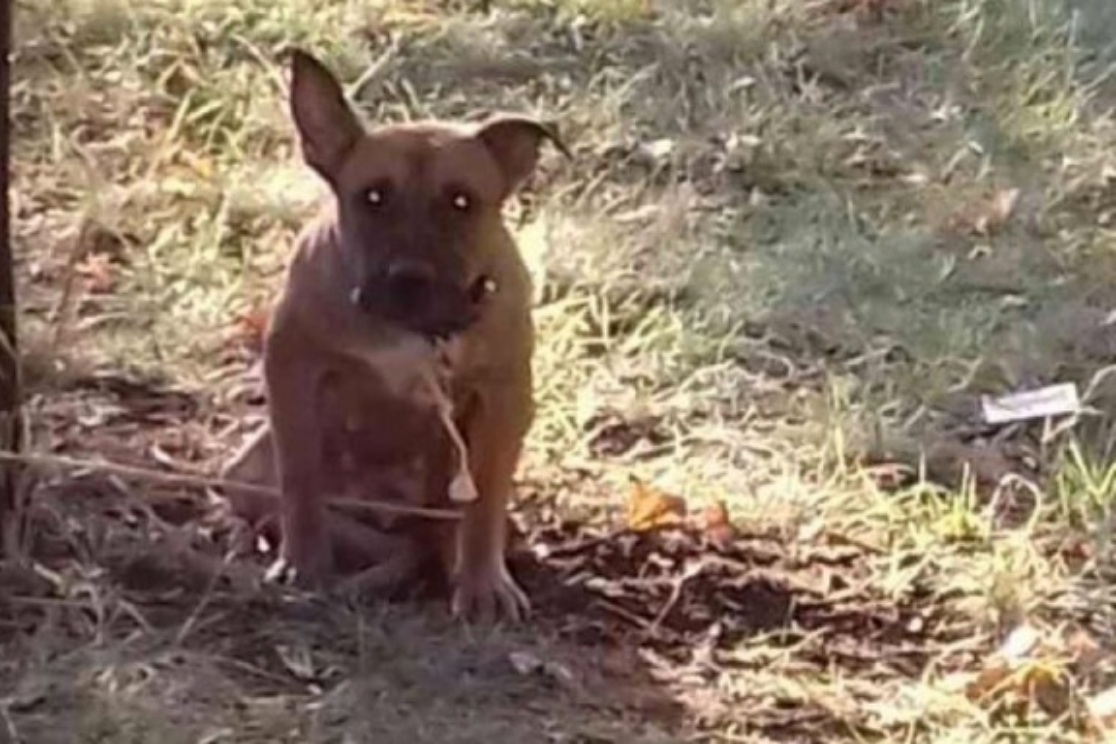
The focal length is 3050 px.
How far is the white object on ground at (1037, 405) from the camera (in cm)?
548.4
